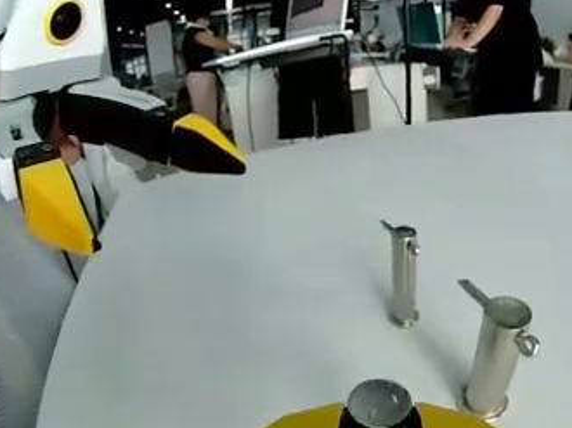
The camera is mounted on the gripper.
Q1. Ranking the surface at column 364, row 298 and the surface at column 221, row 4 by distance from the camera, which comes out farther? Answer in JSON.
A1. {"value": "surface at column 221, row 4"}

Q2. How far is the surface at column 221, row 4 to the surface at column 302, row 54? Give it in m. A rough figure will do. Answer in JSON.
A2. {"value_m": 4.6}

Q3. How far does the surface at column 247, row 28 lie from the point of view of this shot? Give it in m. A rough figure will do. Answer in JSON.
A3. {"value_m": 4.5}

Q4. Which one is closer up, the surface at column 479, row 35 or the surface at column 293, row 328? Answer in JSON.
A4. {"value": "surface at column 293, row 328"}

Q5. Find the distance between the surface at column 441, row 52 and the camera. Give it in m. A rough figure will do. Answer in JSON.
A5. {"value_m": 1.7}

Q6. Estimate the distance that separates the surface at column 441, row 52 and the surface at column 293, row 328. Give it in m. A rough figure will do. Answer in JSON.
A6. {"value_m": 1.9}

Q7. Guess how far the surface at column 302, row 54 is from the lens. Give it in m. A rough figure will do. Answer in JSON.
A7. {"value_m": 0.7}

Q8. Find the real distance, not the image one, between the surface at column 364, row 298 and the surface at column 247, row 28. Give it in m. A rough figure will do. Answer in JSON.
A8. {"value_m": 5.0}

